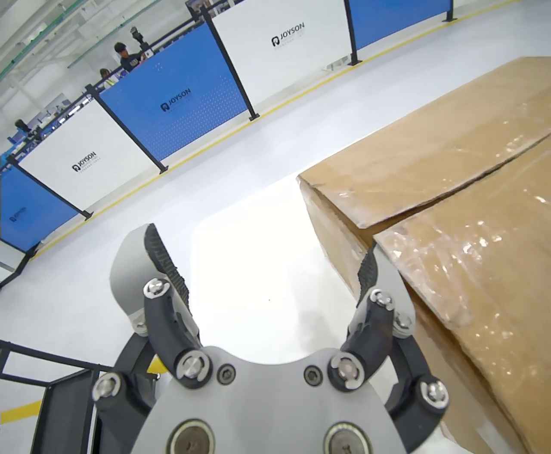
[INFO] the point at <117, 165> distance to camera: 2.64 metres.
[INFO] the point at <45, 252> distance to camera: 2.86 metres.
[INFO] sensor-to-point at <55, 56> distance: 4.33 metres.
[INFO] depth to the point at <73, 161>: 2.47 metres.
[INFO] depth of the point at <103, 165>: 2.60 metres.
